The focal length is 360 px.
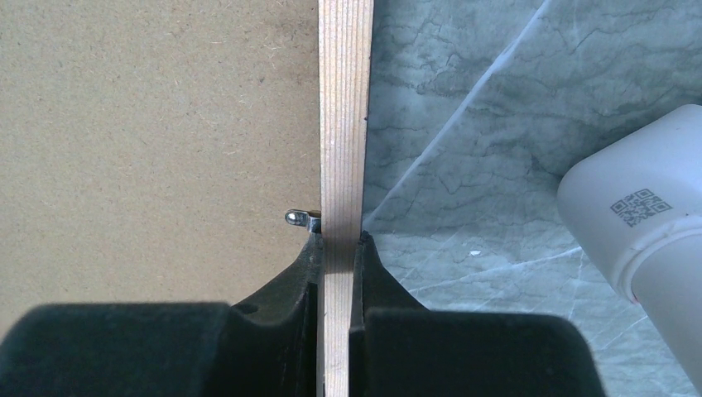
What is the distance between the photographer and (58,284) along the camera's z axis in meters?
0.184

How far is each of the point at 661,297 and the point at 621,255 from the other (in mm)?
13

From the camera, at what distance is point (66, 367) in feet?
0.098

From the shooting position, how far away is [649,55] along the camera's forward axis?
0.111m

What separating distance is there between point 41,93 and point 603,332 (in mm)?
269

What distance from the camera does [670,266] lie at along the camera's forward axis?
0.085 meters

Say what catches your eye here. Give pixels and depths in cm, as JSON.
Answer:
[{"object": "bench", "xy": [463, 125], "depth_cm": 12.9}]

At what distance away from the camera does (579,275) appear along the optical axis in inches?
6.40

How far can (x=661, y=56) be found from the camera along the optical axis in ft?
0.366

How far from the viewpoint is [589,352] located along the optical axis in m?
0.032

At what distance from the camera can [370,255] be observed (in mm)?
116

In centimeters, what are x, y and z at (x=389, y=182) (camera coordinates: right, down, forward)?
(1.3, -0.6, 14.4)

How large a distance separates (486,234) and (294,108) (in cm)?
9.5

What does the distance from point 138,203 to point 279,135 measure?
7.2 cm

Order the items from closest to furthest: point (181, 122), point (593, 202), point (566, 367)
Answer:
point (566, 367), point (593, 202), point (181, 122)

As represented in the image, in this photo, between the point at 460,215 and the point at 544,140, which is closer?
the point at 544,140

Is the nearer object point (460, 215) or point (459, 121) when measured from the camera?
point (459, 121)

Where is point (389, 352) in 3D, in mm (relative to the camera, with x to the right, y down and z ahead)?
(3, 13, 31)
